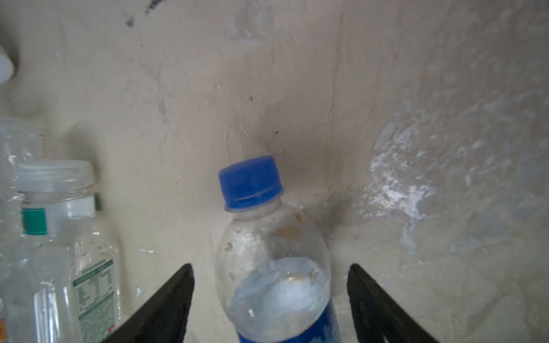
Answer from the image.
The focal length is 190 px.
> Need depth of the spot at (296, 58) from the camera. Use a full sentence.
Along the camera's viewing axis, the spot at (296, 58) is 0.11 metres out.
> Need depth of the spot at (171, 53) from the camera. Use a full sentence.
Along the camera's viewing axis, the spot at (171, 53) is 0.13 metres out.
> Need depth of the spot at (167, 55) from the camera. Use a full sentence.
Along the camera's viewing axis, the spot at (167, 55) is 0.13 metres out.
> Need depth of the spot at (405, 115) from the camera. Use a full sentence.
Along the camera's viewing axis, the spot at (405, 115) is 0.10 metres out.
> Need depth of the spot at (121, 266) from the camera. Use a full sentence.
Along the camera's viewing axis, the spot at (121, 266) is 0.19 metres out.
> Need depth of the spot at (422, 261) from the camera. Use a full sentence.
Along the camera's viewing axis, the spot at (422, 261) is 0.12 metres out.
